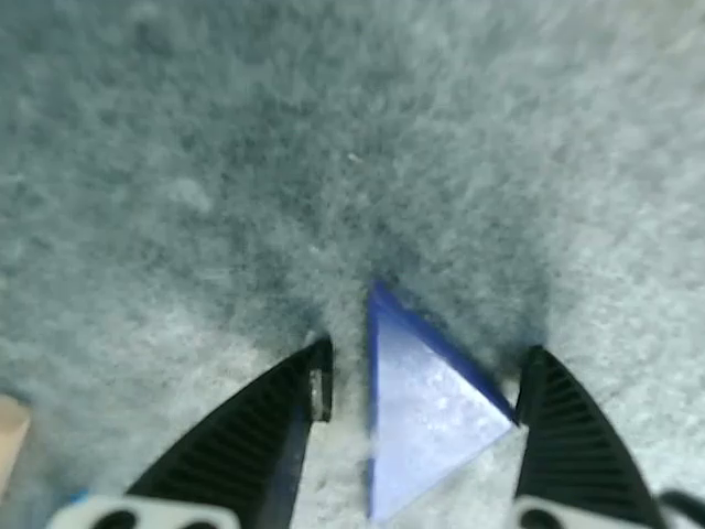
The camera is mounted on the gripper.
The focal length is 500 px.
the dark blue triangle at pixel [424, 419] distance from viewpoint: 11.1 cm
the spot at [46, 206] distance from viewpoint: 10.5 cm
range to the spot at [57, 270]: 11.1 cm
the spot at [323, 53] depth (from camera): 9.4 cm
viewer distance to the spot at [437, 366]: 10.6 cm
